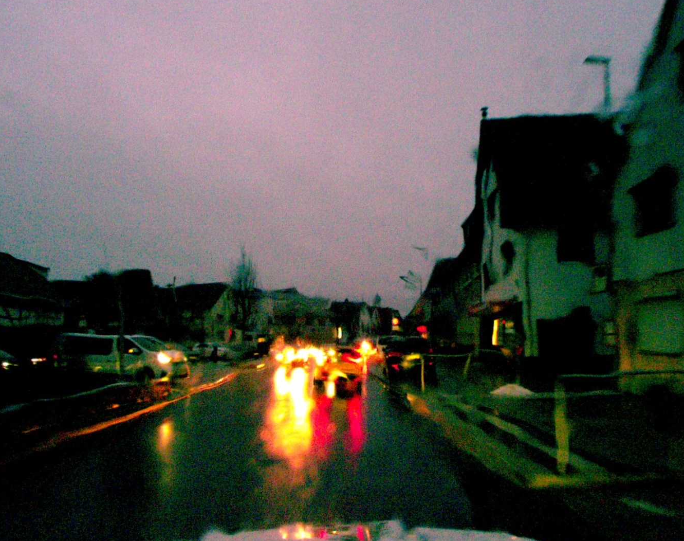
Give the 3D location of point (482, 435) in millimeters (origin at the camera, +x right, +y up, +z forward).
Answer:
(2050, -2368, 7008)

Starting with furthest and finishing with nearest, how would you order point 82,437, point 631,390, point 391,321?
point 391,321
point 631,390
point 82,437

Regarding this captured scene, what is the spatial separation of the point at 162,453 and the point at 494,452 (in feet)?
14.8

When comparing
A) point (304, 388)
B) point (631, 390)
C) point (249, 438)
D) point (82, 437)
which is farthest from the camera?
point (304, 388)

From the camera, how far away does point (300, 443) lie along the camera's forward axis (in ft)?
23.9

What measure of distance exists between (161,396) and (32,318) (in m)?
37.3

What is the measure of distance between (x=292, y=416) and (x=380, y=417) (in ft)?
5.86

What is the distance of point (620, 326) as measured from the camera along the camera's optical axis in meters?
12.8

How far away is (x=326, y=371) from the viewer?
16.1 metres

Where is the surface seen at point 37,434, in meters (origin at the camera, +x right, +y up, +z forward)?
(-5.14, -2.74, 8.14)

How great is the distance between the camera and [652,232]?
11.6 m

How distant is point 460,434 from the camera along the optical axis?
24.6 ft

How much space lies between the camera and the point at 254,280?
112 ft

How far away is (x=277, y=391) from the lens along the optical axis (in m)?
15.6

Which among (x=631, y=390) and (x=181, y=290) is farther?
(x=181, y=290)

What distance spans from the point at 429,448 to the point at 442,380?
11854 millimetres

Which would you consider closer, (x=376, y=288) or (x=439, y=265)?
(x=376, y=288)

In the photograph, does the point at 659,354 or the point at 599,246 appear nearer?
the point at 659,354

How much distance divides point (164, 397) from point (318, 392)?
4804 millimetres

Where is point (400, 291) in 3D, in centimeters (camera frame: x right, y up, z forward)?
(559, -211, 4787)

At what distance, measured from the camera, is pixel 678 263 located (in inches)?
417

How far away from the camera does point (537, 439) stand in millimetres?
6545

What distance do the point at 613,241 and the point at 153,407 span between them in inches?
488
